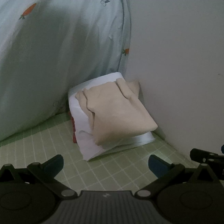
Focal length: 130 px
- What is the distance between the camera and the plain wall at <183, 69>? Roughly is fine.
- 13 inches.
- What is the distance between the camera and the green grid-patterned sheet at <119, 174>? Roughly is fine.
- 13 inches.
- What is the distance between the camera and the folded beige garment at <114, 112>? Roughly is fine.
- 17 inches.
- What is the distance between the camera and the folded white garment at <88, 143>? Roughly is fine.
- 15 inches.
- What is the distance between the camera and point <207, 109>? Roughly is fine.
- 11 inches.
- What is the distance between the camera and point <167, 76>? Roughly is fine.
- 15 inches.
